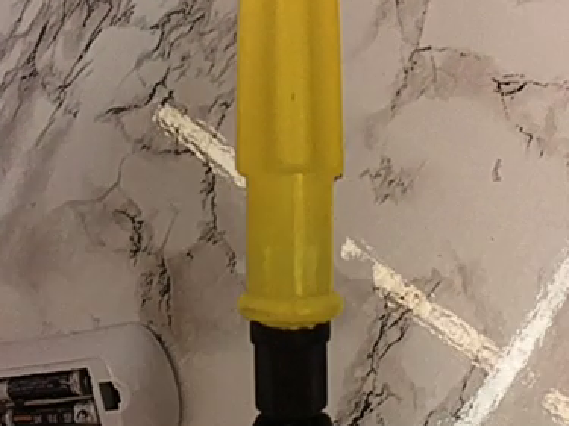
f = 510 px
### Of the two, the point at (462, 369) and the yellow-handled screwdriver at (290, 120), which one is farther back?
point at (462, 369)

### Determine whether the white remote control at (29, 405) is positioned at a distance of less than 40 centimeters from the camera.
yes

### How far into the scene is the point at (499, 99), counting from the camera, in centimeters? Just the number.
17.6

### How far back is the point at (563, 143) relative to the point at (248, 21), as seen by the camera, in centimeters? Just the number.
8.4

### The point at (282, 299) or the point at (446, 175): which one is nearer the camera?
point at (282, 299)

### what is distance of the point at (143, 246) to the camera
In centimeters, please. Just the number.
18.6

